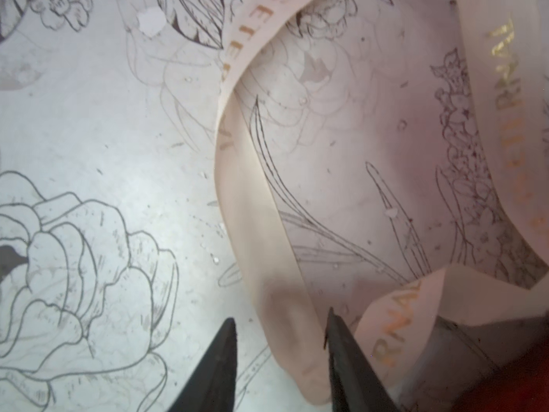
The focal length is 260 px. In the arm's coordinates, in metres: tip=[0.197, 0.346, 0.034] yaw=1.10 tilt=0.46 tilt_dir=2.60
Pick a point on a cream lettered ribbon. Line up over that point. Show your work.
Cream lettered ribbon: at (505, 32)
Spot straight below the gripper: (276, 302)
Offset right in the picture: about 0.104 m
Offset up in the picture: about 0.113 m
Picture right, in the arm's axes = (cos(yaw), sin(yaw)) = (cos(1.10), sin(1.10)) = (0.454, 0.891)
Picture up, in the arm's axes = (-sin(yaw), cos(yaw)) = (-0.891, 0.454)
Move = offset right * picture right + offset up * picture up = 0.104 * (0.454, 0.891) + 0.113 * (-0.891, 0.454) = (-0.053, 0.144) m
New position = tip + move = (0.197, 0.346) + (-0.053, 0.144) = (0.144, 0.490) m
Distance to move = sqrt((-0.053)^2 + 0.144^2) = 0.153 m
Lined up to begin with (within 0.02 m)? 0.153 >= 0.02, so no
